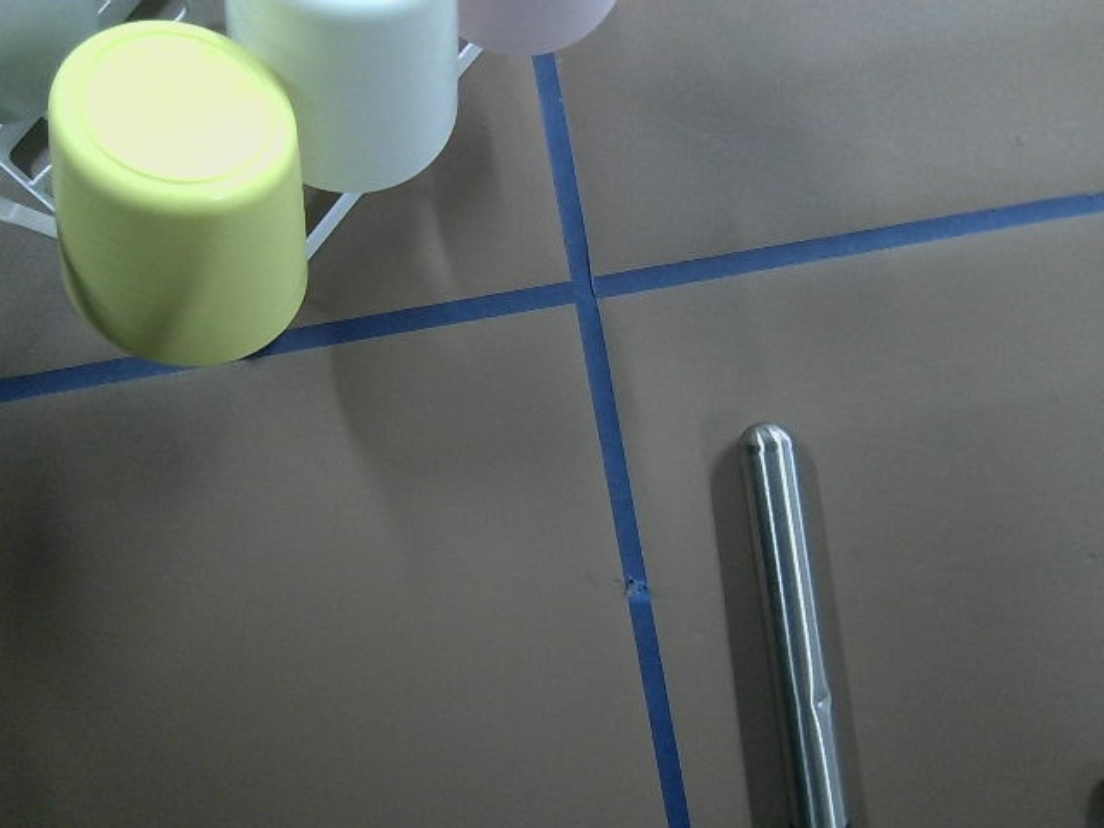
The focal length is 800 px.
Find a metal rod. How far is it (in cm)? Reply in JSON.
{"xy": [768, 447], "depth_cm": 33.7}
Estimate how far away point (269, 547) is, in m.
0.347
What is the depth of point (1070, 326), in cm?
35.8
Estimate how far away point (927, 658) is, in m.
0.357
